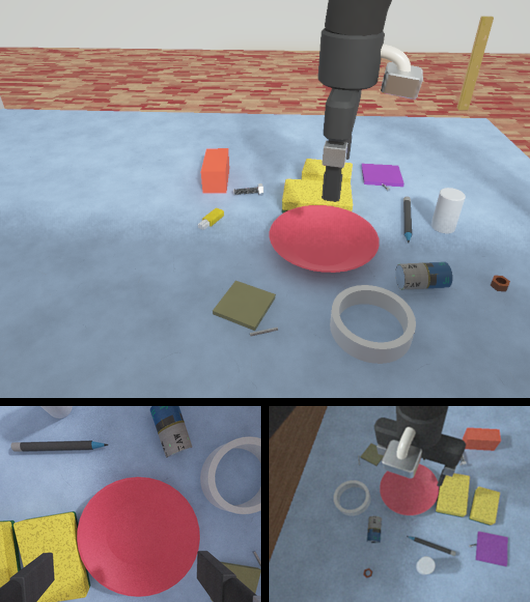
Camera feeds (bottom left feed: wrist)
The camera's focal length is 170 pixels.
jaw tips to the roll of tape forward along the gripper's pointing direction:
0.089 metres
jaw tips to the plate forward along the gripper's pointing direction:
0.110 metres
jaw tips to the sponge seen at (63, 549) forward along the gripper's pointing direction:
0.089 metres
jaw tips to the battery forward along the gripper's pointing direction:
0.081 metres
